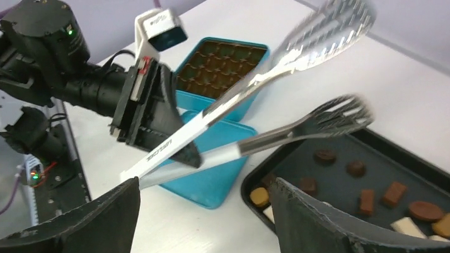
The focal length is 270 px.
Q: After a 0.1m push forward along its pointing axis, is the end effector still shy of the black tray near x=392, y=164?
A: Yes
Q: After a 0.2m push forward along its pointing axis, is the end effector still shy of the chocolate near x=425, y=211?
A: No
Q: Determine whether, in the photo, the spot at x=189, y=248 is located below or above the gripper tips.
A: Below
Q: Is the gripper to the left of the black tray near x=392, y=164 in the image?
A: Yes
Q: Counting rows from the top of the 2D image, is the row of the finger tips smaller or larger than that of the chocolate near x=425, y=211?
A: Smaller
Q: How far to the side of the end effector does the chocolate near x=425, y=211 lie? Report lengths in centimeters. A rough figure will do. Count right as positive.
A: +30
